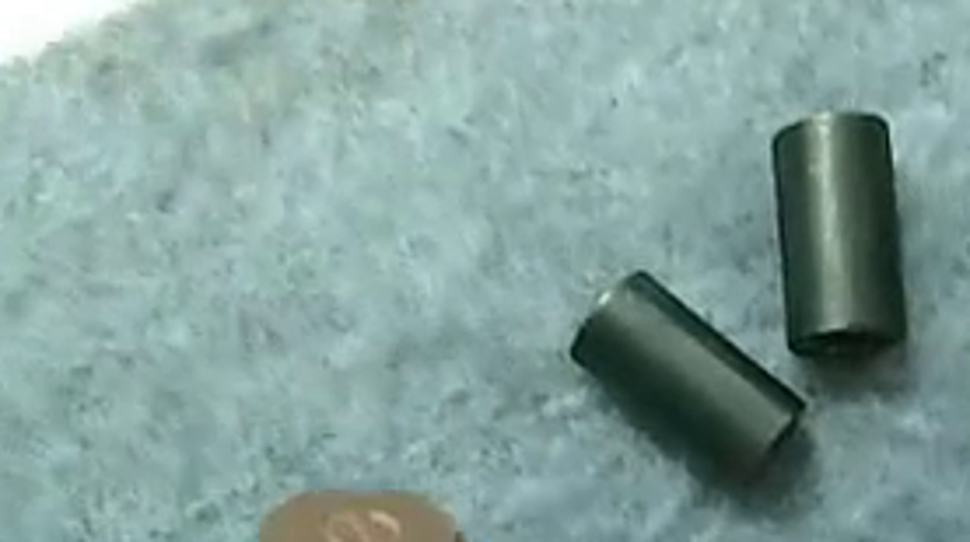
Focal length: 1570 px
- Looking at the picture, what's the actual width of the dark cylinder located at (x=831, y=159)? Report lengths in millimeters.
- ~17 mm.
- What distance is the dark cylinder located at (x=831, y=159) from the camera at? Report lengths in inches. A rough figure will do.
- ~9 in.
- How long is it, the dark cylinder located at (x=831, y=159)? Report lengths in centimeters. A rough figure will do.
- ~4 cm.
